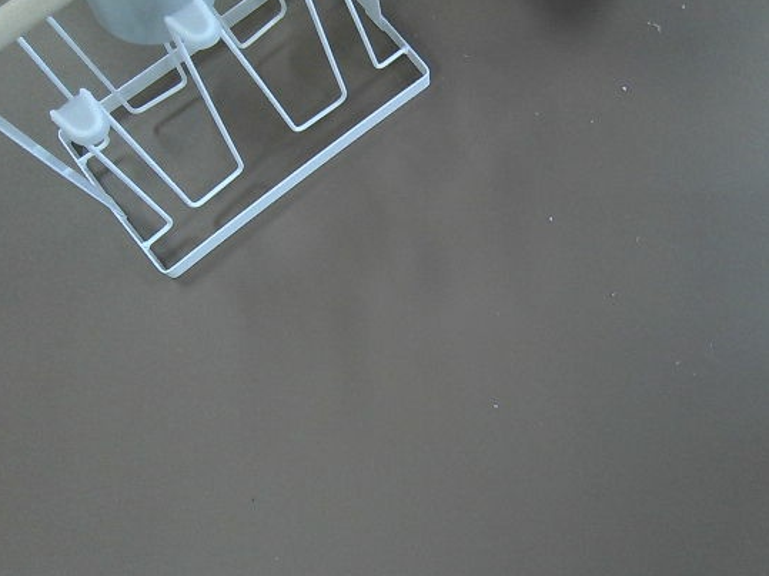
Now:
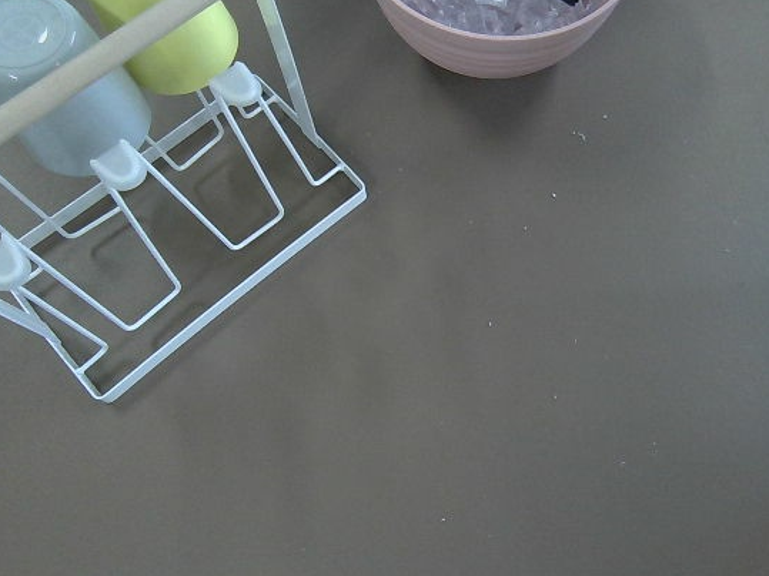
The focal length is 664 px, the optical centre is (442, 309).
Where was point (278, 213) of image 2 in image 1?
[341, 95]
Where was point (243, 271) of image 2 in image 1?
[303, 154]
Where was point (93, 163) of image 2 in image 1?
[168, 20]
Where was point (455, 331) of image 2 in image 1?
[515, 224]
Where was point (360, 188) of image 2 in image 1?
[423, 74]
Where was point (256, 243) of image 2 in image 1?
[316, 126]
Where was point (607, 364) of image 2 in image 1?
[667, 264]
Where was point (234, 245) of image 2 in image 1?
[296, 127]
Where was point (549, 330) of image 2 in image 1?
[611, 227]
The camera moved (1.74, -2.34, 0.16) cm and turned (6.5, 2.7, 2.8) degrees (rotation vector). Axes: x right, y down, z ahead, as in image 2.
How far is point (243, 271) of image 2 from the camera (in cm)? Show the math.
Match in image 1: (303, 154)
Lens distortion: small
With the camera's turn undone = (303, 154) rotated by (-6.5, -2.7, -2.8) degrees = (267, 238)
Disparity in y = 238 − 271 = -33 px
Pixels from centre = 238 − 309 = -71 px
Depth = (focal length × move down − pixels from centre × move ahead) ÷ disparity = (664 × (-2.34) − (-71) × 0.16) ÷ (-33) = (-1553.76 − (-11.36)) ÷ (-33) = -1542.4 ÷ (-33) = 46.7 cm
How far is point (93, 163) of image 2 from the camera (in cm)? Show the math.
Match in image 1: (168, 20)
Lens distortion: small
With the camera's turn undone = (168, 20) rotated by (-6.5, -2.7, -2.8) degrees = (131, 115)
Disparity in y = 115 − 163 = -48 px
Pixels from centre = 115 − 309 = -194 px
Depth = (focal length × move down − pixels from centre × move ahead) ÷ disparity = (664 × (-2.34) − (-194) × 0.16) ÷ (-48) = (-1553.76 − (-31.04)) ÷ (-48) = -1522.72 ÷ (-48) = 31.7 cm
